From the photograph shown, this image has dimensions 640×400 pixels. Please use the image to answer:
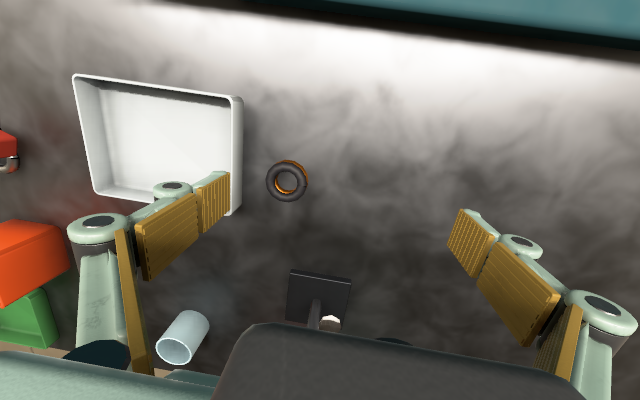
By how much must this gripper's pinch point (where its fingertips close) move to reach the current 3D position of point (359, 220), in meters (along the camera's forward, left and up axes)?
(0.137, -0.036, -0.020)

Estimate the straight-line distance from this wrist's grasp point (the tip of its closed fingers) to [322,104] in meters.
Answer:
0.148

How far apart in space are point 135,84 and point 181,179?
118mm

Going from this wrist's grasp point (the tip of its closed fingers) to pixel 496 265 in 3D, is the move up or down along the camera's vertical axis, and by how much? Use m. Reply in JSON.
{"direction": "down", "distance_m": 0.030}

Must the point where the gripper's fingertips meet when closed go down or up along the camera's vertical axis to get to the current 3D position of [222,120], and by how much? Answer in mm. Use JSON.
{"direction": "up", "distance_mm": 102}

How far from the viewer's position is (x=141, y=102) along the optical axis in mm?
311

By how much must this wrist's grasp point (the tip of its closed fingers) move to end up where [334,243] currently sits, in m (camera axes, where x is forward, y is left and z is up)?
(0.153, -0.004, -0.054)

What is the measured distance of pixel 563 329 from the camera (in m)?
0.094

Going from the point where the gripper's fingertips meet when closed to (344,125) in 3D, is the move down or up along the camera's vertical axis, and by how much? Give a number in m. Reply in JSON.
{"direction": "up", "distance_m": 0.093}

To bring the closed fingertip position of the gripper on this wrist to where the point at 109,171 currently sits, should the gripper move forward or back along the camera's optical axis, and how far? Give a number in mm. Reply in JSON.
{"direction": "forward", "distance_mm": 136}

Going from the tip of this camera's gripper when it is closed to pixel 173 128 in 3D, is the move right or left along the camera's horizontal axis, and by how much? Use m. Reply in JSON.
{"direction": "left", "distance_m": 0.196}

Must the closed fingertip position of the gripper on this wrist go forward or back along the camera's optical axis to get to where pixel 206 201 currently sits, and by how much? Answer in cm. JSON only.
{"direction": "back", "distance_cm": 3.5}

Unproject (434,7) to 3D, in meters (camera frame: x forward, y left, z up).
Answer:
(0.221, -0.098, 0.165)

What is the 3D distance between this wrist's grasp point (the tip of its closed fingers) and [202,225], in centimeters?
10.0

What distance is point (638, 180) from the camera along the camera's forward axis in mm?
291

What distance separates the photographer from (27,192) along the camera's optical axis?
37.8 centimetres

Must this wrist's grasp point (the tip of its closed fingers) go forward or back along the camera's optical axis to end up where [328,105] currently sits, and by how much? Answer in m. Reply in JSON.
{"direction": "forward", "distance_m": 0.091}

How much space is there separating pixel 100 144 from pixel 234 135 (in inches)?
7.15

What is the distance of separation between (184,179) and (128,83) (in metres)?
0.120

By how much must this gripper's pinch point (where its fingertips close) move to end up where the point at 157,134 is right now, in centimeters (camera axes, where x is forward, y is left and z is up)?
(11.9, 21.9, 8.9)
